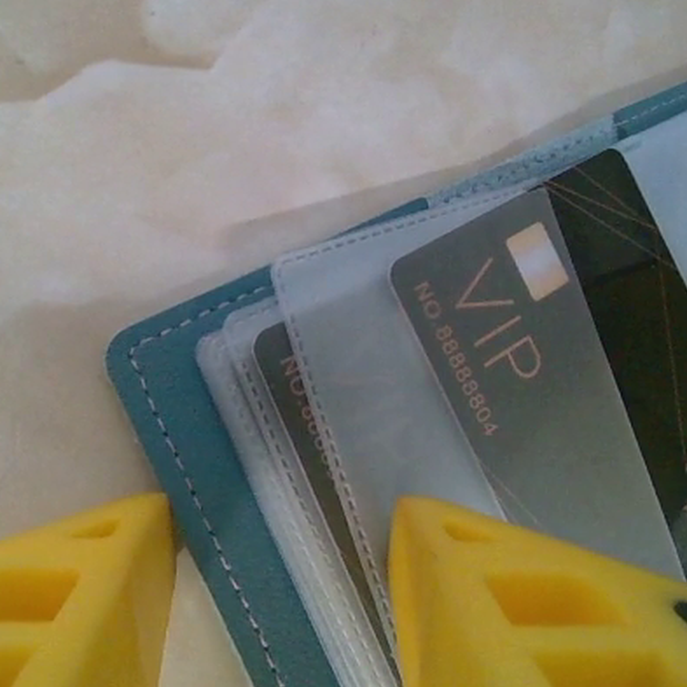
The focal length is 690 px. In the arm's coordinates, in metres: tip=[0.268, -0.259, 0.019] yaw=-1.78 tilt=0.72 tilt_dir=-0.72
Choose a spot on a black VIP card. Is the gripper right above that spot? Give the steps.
Black VIP card: at (567, 266)
Where the gripper would land: (279, 531)
Gap right in the image ~ 0.049 m
Gap up in the image ~ 0.039 m
Image right, in the arm's axes = (cos(yaw), sin(yaw)) = (cos(-1.78), sin(-1.78)) = (-0.208, -0.978)
Image up, in the arm's axes = (-sin(yaw), cos(yaw)) = (0.978, -0.208)
Move = gap right * image right + gap up * image up = 0.049 * (-0.208, -0.978) + 0.039 * (0.978, -0.208) = (0.028, -0.056) m
New position = tip + move = (0.268, -0.259) + (0.028, -0.056) = (0.296, -0.315) m
Length of the move = sqrt(0.028**2 + (-0.056)**2) = 0.063 m
Lined up (within 0.02 m)? 0.063 >= 0.02, so no
